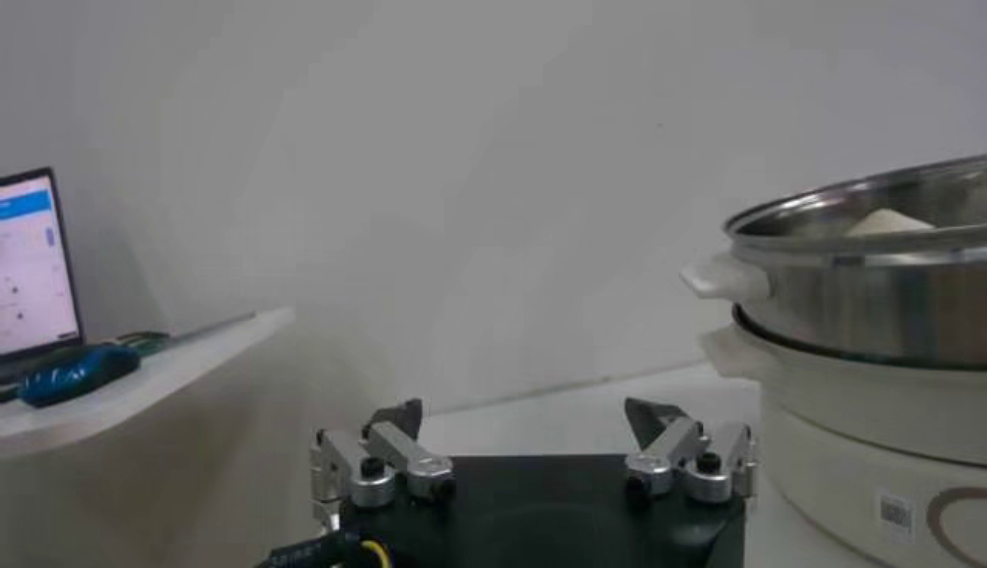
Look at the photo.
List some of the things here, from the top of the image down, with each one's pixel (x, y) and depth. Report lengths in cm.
1. laptop: [39, 303]; 65.5 cm
2. white electric steamer pot: [859, 314]; 28.1 cm
3. blue computer mouse: [93, 368]; 41.5 cm

